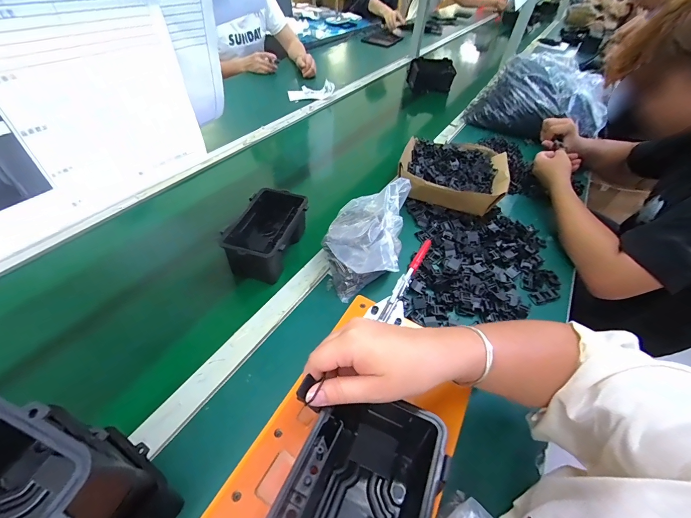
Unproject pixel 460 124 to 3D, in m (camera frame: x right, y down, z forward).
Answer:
(0.361, -0.423, 0.994)

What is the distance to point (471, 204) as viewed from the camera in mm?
663

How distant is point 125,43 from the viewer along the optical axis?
210 millimetres

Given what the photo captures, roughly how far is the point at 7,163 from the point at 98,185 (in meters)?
0.046

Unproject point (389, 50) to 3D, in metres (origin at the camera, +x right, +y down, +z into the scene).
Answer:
(0.228, -1.068, 1.620)

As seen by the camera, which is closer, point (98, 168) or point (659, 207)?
point (98, 168)

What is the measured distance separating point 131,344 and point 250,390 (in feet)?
0.890

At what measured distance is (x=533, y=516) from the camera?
10.61 inches

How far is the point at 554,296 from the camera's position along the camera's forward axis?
58.2 cm

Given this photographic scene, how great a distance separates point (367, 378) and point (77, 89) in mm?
276

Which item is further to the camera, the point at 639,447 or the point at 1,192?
the point at 639,447

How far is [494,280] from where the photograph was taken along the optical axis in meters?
0.578

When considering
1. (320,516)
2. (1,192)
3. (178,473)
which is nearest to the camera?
(1,192)

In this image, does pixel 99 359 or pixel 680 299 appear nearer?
pixel 99 359

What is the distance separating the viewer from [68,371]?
46.1cm

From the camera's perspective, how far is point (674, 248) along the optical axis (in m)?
0.554

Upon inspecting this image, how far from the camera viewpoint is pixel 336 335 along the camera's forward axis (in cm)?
27.5

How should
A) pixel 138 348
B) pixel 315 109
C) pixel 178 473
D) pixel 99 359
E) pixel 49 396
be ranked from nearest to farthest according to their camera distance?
pixel 178 473 < pixel 49 396 < pixel 99 359 < pixel 138 348 < pixel 315 109

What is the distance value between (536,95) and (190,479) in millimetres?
1145

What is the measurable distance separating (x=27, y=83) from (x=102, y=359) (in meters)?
0.464

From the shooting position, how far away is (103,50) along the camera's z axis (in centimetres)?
20.1

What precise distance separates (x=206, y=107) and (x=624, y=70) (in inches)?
31.72

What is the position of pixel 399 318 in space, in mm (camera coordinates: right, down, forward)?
(72, 78, 416)
